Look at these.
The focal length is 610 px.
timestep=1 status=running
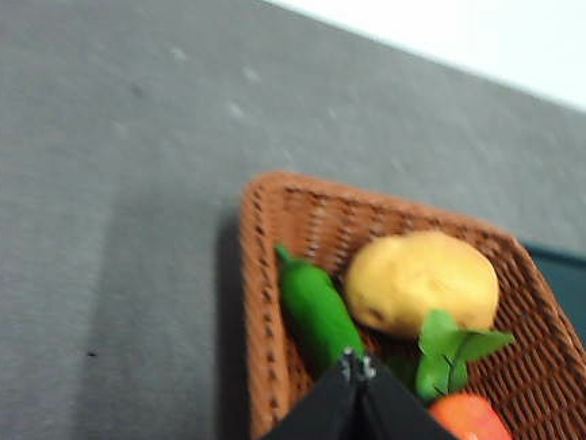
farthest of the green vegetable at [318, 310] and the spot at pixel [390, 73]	The spot at pixel [390, 73]
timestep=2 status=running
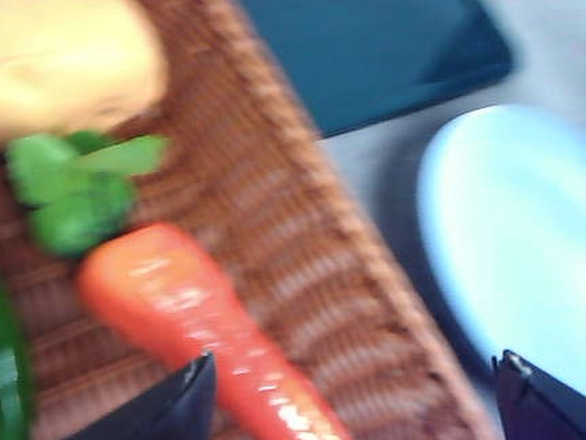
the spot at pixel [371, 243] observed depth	0.239 m
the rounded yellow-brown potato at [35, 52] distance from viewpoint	0.220 m
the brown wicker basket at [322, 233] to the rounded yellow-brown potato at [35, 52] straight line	0.118 m
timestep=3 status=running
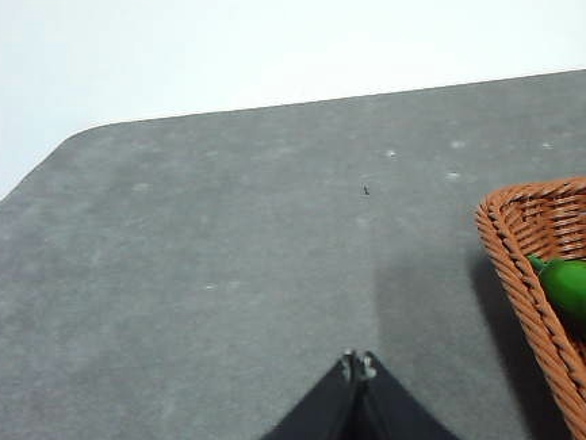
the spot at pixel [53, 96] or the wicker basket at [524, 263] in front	The wicker basket at [524, 263]
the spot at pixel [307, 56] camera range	0.739 m
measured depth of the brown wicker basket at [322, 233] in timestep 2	0.245 m
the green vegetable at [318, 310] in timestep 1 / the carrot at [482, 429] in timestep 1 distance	0.098 m
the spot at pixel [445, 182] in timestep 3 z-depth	0.511 m
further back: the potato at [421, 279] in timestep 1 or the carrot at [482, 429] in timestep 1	The potato
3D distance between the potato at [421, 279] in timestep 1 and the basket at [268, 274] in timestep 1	0.084 m
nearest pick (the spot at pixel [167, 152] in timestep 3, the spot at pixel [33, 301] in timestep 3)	The spot at pixel [33, 301] in timestep 3
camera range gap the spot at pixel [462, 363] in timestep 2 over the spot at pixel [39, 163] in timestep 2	0.086 m
